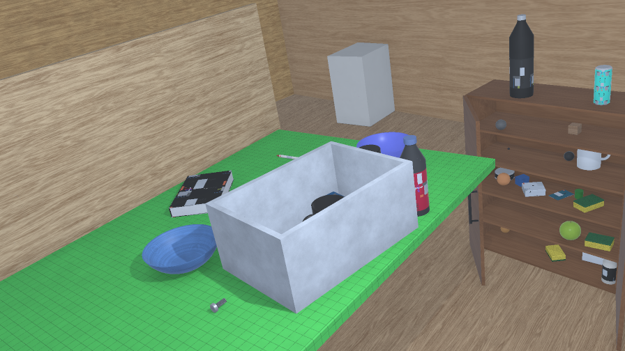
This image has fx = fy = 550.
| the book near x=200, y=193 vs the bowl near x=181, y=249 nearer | the bowl |
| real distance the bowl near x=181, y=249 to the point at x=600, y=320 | 1.59 metres |
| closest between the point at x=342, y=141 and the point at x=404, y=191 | the point at x=404, y=191 |
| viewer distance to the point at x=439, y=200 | 1.37 metres |
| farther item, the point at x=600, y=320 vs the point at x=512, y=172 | the point at x=512, y=172 |
